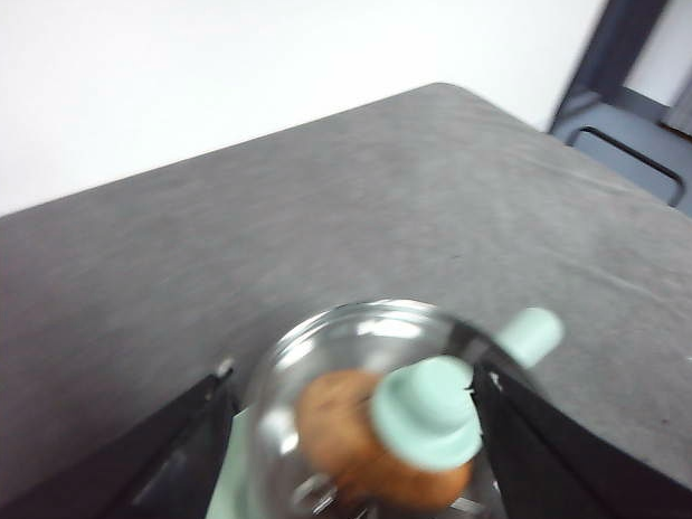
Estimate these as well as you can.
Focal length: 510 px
Looking through the camera, the point at (x=396, y=177) is about 25.2 inches away.
From where the picture was taken, the point at (x=158, y=35) is about 18.7 inches away.
The camera depth at the point at (x=164, y=10) is 18.3 inches.
The point at (x=164, y=10) and the point at (x=396, y=177) are 12.3 inches apart.
Measured point to point, the point at (x=101, y=261) and the point at (x=205, y=291) are 3.8 inches apart.
The point at (x=205, y=291) has a depth from the camera of 18.0 inches.
